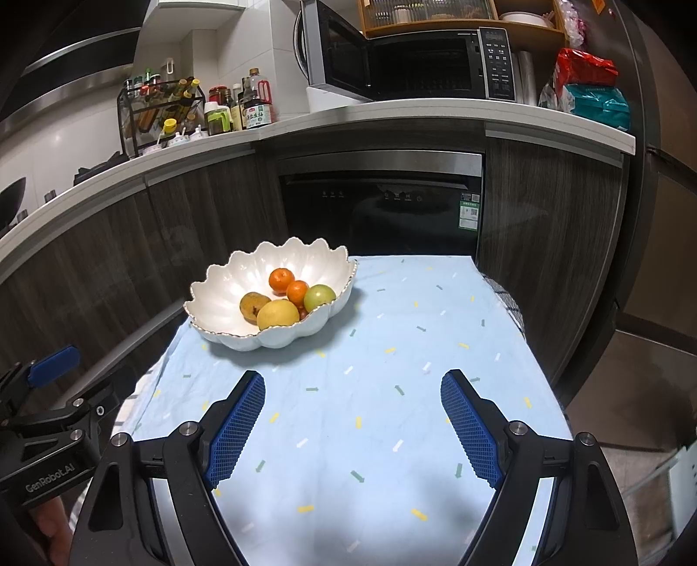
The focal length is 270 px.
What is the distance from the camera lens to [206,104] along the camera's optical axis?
2.364 feet

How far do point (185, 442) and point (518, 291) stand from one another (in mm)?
665

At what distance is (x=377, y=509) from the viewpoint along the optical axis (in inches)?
7.05

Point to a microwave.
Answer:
[414,65]

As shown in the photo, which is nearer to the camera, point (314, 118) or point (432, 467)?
point (432, 467)

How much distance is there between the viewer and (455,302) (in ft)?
1.343

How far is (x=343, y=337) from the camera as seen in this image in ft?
1.238

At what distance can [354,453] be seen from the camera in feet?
0.759

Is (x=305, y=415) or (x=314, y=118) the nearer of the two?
(x=305, y=415)

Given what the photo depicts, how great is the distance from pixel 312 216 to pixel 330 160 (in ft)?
0.609

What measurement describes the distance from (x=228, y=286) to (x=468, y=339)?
16.48 inches

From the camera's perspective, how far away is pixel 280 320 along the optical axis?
0.344 metres

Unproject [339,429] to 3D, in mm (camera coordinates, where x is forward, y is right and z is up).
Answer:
(257, -13, -133)

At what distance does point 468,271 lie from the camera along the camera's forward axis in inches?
18.55

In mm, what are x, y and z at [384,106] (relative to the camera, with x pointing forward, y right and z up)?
(453, 70, 408)

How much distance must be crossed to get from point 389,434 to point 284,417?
4.60 inches

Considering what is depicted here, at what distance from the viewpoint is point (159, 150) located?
1.393 ft

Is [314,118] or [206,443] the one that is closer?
[206,443]
